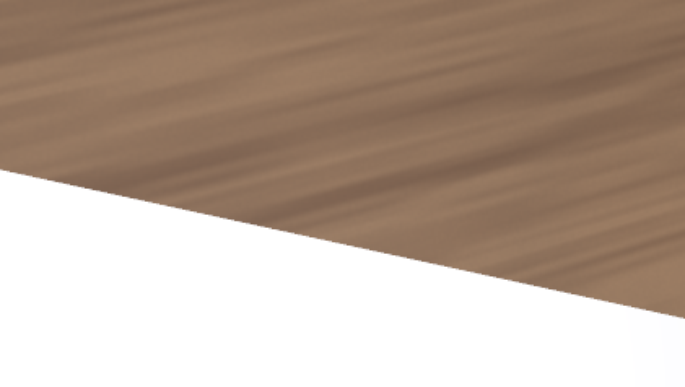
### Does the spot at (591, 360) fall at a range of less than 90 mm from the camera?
no

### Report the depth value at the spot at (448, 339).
It's roughly 154 mm from the lens.

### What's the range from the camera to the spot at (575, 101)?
It's about 158 mm away.

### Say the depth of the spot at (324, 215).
Around 152 mm.

